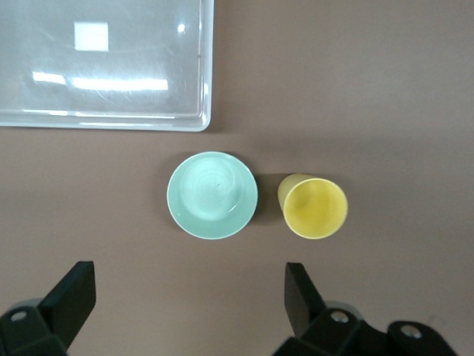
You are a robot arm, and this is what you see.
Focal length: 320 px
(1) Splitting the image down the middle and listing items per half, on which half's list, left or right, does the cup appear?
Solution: right
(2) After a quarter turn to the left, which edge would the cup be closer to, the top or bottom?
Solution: top
